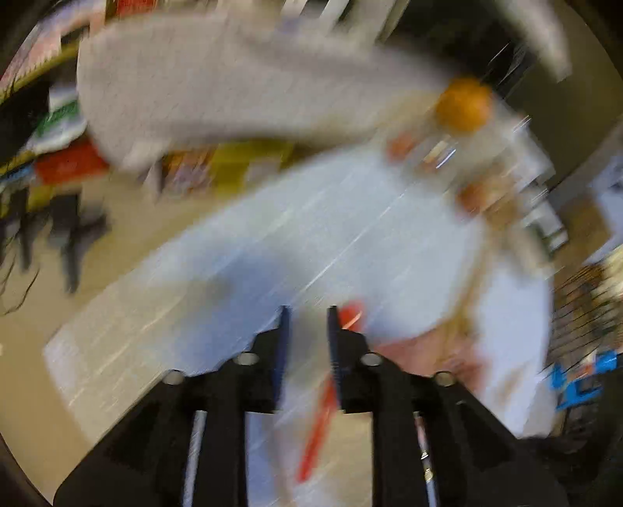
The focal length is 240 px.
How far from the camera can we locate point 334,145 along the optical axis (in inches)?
20.83

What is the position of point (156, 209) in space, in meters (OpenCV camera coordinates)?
(-0.372, -0.110, 0.480)

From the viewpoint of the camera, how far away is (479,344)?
0.27 m

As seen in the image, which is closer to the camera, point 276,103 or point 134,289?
point 134,289

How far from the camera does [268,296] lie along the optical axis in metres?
0.22

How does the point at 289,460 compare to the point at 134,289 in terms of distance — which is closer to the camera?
the point at 289,460

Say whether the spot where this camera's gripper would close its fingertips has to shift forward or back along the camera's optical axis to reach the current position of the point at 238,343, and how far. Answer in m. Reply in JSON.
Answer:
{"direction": "forward", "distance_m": 0.064}

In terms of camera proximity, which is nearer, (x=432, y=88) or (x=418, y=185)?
(x=418, y=185)

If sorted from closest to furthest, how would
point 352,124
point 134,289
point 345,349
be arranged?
point 345,349 < point 134,289 < point 352,124

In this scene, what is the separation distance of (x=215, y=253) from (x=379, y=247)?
19.0 centimetres

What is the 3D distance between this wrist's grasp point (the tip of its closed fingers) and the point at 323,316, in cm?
10.1

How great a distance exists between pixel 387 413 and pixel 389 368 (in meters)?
0.02

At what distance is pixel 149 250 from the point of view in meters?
0.44

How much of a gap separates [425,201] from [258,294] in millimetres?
303

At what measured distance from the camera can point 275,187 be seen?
0.916 ft

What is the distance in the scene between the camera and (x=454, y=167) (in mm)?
401

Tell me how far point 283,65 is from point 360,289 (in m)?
0.42

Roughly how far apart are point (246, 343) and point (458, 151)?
401 mm

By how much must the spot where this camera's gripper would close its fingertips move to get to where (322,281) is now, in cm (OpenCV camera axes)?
(1.1, -0.8, 11.4)

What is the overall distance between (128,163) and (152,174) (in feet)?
0.22

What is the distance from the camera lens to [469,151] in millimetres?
354

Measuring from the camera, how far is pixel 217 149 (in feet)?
1.45

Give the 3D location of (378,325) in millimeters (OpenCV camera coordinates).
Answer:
(71, 74, 241)

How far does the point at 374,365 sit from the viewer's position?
0.241 feet

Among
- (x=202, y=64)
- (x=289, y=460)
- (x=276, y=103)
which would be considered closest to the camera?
(x=289, y=460)

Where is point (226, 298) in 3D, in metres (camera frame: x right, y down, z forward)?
(-0.078, 0.040, 0.208)

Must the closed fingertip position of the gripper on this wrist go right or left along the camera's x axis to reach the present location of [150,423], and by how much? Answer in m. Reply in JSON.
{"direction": "left", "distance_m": 0.048}
